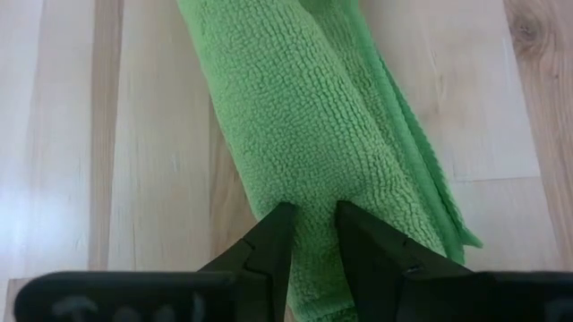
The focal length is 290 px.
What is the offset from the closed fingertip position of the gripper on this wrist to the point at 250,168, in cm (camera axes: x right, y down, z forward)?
(-2.5, -1.6, 0.3)

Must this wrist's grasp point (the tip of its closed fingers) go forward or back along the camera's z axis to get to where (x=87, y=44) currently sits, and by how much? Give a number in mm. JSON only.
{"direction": "forward", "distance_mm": 31}

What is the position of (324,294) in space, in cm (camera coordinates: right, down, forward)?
(1.3, 4.7, 10.2)

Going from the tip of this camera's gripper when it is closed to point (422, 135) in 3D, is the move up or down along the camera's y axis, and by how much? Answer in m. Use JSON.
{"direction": "up", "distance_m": 0.029}

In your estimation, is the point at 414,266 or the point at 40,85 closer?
the point at 414,266

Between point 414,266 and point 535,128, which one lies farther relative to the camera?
point 535,128

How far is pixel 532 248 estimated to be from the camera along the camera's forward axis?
0.354 feet

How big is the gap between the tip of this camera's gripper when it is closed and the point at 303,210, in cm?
0.6

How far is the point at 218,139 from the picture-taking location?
12.6 centimetres

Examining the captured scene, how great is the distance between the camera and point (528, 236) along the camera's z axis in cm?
10.9

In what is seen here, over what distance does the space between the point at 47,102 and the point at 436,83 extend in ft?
0.582

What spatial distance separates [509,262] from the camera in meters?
0.108

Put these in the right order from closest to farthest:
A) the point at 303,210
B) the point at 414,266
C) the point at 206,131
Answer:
the point at 414,266 → the point at 303,210 → the point at 206,131

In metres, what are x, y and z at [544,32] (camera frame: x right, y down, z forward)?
(0.109, -0.055, 0.121)

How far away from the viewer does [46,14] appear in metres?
0.145

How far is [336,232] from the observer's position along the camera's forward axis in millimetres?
104

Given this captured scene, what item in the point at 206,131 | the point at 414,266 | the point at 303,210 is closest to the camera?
the point at 414,266

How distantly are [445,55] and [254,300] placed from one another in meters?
0.127

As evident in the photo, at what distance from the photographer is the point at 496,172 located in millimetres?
114

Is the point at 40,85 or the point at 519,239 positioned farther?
the point at 40,85

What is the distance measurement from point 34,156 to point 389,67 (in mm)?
165

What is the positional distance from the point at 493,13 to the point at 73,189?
200 millimetres

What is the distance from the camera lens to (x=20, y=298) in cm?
3.5

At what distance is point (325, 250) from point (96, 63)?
0.136 m

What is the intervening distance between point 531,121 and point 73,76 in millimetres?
203

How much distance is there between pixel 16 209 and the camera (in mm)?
127

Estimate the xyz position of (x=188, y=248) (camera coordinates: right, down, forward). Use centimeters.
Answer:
(-4.1, 3.5, 11.9)
